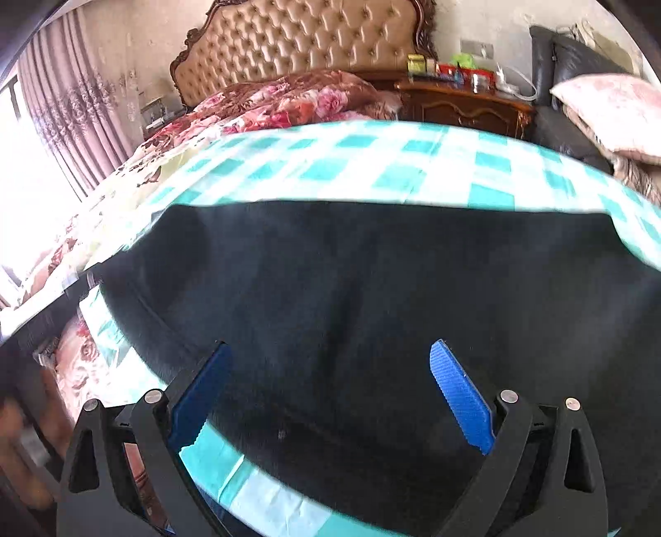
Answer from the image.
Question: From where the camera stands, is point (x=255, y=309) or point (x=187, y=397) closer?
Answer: Point (x=187, y=397).

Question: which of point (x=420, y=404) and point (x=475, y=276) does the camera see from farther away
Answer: Point (x=475, y=276).

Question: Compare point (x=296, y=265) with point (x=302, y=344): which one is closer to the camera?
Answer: Point (x=302, y=344).

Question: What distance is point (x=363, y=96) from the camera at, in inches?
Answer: About 34.7 inches.

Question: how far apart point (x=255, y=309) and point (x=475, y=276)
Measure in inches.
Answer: About 6.8 inches.

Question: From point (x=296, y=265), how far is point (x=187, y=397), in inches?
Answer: About 6.2 inches.

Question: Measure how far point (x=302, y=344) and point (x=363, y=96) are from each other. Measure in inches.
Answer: About 42.5 inches.

